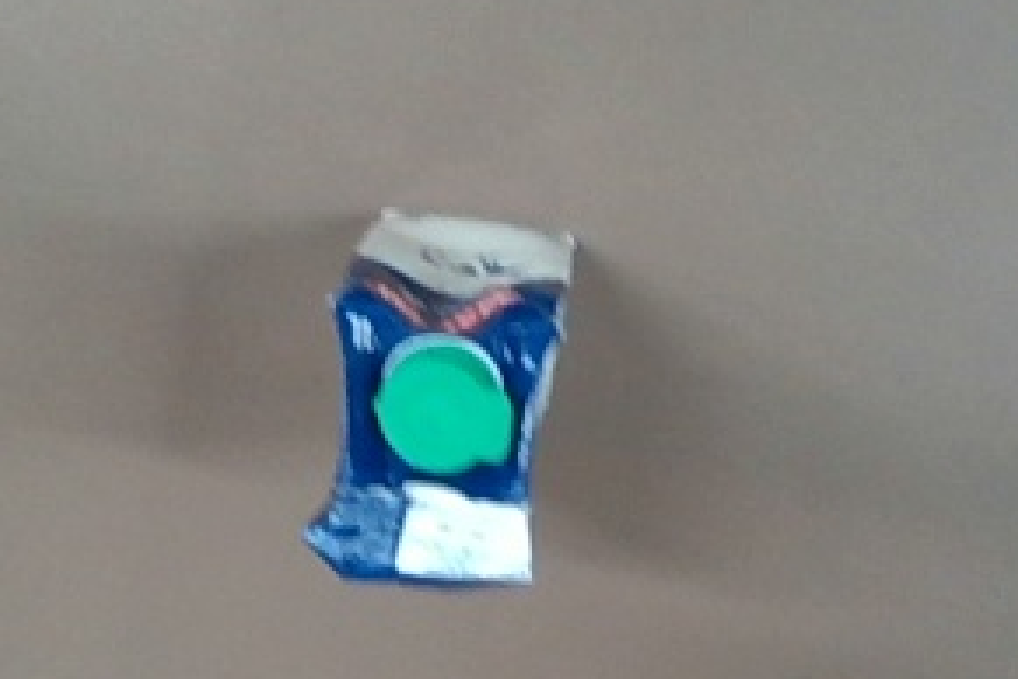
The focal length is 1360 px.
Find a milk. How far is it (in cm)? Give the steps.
Location: (446, 442)
Endpoints: (344, 390), (539, 413)
Apparent size = √((539 − 344)² + (413 − 390)²) = 196 px
Real size ≈ 5.0 cm
Depth = focal length × real size / apparent size = 1360 × 5.0 / 196 = 34.7 cm
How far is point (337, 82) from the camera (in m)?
0.516
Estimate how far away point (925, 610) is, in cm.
55.2
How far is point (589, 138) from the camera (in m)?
0.512
